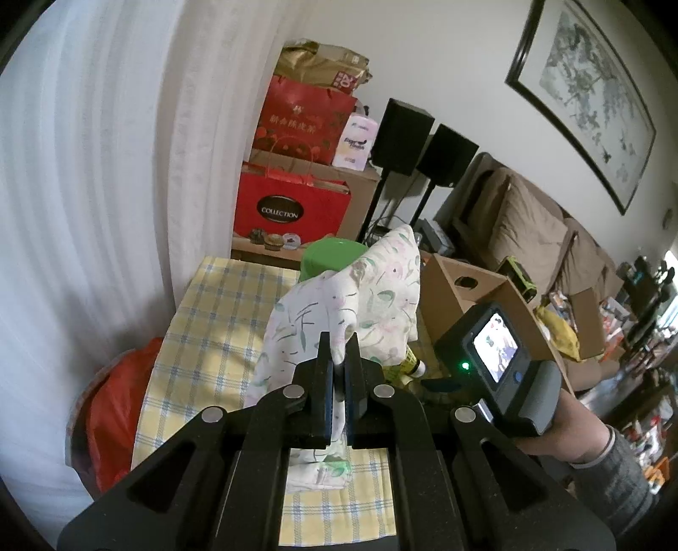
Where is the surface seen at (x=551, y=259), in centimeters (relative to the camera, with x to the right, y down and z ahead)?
(106.1, -7.6, 97.3)

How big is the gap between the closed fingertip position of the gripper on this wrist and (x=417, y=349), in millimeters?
296

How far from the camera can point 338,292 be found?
12.1 cm

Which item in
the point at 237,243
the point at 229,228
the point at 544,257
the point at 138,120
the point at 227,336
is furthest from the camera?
the point at 544,257

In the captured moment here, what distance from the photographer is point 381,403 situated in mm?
68

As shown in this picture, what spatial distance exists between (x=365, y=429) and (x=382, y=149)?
0.823 metres

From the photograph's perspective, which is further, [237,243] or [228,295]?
[237,243]

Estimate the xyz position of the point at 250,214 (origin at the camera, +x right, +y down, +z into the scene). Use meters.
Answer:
(-0.216, -0.150, 0.614)

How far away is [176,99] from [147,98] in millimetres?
38

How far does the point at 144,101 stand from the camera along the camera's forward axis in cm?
18.3

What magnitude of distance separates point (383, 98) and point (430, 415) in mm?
1075

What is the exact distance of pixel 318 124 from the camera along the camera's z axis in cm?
59.0

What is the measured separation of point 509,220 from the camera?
0.904 meters

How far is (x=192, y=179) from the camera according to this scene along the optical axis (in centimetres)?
26.6

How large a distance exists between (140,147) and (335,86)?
51.1 centimetres

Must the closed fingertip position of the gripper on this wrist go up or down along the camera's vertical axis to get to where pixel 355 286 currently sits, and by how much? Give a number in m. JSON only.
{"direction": "up", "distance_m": 0.029}

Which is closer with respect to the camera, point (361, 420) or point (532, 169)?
point (361, 420)

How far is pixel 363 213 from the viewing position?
2.500 feet

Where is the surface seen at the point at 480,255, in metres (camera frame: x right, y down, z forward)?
(0.560, -0.075, 0.912)

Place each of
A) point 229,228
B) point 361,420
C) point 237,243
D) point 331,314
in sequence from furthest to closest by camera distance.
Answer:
point 237,243 > point 229,228 > point 331,314 > point 361,420

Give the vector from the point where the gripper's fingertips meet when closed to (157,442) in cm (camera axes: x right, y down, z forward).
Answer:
(-18.4, 13.8, 4.9)

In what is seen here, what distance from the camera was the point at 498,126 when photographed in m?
0.894

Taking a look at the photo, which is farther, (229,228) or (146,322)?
(229,228)

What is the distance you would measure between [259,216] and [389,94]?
28.22 inches

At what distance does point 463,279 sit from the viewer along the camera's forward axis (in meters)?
0.501

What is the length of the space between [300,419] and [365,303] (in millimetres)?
75

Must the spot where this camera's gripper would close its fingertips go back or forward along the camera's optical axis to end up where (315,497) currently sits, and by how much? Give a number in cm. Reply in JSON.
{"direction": "forward", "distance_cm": 5.8}
